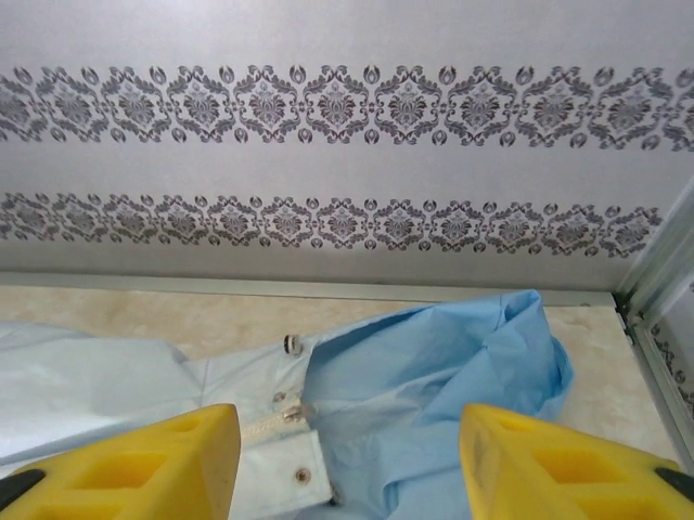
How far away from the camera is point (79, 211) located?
47.0cm

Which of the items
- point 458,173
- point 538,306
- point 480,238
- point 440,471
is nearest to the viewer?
point 440,471

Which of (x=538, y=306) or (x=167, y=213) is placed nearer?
(x=538, y=306)

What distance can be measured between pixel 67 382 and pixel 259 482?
0.185 m

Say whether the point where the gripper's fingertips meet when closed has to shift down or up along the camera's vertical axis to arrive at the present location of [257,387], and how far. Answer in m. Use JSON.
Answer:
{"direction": "down", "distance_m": 0.060}

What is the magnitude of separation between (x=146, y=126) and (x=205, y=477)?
386 millimetres

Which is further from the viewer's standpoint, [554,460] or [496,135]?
[496,135]

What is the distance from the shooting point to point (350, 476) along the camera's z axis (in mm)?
338

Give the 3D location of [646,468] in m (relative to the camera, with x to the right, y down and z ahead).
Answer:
(0.045, 0.031, 0.064)

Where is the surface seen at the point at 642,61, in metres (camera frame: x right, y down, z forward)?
(0.219, -0.151, 0.312)

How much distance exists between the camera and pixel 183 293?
494 millimetres

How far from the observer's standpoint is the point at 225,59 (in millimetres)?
336

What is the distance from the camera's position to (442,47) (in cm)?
31.7

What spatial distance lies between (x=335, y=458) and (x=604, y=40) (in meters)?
0.377

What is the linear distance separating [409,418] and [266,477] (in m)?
0.122

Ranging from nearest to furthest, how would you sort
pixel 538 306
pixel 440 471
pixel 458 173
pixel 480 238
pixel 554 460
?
pixel 554 460 → pixel 440 471 → pixel 538 306 → pixel 458 173 → pixel 480 238

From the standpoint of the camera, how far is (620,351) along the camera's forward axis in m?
0.421

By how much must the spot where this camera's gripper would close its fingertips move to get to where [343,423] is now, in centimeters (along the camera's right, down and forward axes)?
(-0.4, 9.5, 25.8)

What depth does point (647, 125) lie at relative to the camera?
0.349 m

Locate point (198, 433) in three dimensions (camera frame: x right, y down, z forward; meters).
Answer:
(-0.026, 0.030, 0.075)

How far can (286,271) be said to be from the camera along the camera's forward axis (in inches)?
20.33

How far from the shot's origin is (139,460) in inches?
2.79

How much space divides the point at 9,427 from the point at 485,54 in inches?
18.01

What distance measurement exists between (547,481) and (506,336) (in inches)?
12.14

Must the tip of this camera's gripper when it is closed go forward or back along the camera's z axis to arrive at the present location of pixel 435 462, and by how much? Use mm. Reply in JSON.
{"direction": "forward", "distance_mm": 213}

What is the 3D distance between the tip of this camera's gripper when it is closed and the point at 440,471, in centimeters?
25.4

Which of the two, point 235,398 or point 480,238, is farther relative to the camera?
point 480,238
